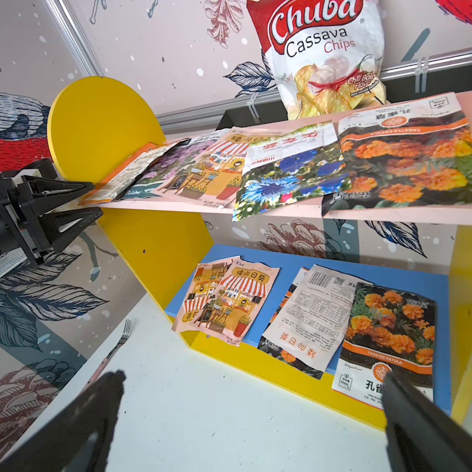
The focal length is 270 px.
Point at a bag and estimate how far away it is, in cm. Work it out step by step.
Pixel: (321, 38)
Edges: (267, 60), (383, 45)
Apparent span = √((383 − 267)² + (60 − 45)²) = 117 px
Real span ≈ 16.2 cm
Depth = focal length × real span ÷ apparent span = 270 × 16.2 ÷ 117 = 37.4 cm
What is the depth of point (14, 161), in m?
0.606
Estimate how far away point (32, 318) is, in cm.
66.2
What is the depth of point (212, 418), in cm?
50.9
